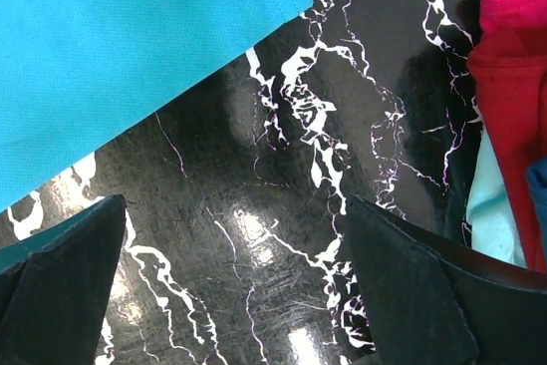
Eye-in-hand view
gripper lateral delta to the cloth at (x=64, y=23):
left: 0.089 m
the cloth at (x=64, y=23) distance along gripper axis:
0.103 m
